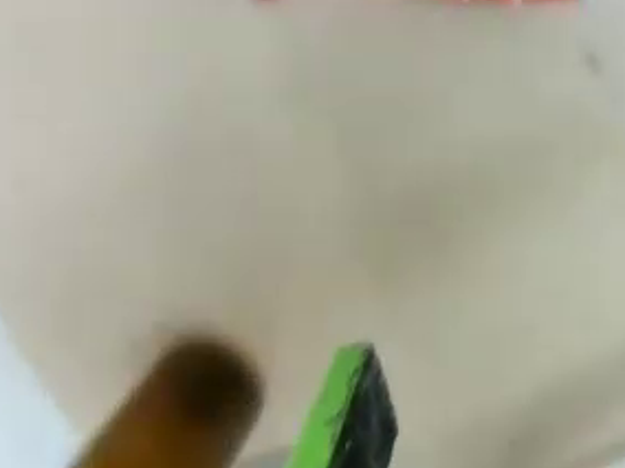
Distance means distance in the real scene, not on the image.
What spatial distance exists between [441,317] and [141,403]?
13.1 cm

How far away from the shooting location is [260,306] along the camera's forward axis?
360 mm

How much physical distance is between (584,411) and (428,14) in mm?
189

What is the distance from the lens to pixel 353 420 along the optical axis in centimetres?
12.6

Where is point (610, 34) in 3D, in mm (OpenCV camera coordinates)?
(113, -76, 282)

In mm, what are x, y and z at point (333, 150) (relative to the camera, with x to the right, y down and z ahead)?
(8, -34, 326)

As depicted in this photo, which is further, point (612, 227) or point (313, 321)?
point (313, 321)

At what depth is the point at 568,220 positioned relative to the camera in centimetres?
31.2

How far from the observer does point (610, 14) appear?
0.917 feet

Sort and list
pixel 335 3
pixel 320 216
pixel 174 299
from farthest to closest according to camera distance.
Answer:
pixel 174 299
pixel 320 216
pixel 335 3

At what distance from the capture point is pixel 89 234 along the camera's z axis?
37.0 centimetres

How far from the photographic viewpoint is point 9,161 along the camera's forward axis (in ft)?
1.21

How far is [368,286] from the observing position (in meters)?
0.34

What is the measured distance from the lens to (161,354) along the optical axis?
1.256 feet

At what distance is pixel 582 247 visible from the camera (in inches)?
12.39

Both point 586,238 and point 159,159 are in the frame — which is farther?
point 159,159

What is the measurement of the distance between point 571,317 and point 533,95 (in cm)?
9.8

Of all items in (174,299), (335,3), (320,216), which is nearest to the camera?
(335,3)

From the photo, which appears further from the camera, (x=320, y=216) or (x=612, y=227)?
(x=320, y=216)

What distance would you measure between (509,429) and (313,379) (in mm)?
92

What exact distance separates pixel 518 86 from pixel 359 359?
195 mm

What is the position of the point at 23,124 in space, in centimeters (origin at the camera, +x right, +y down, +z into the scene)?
(-13.8, -4.8, 36.0)

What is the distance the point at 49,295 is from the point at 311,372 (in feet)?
0.45
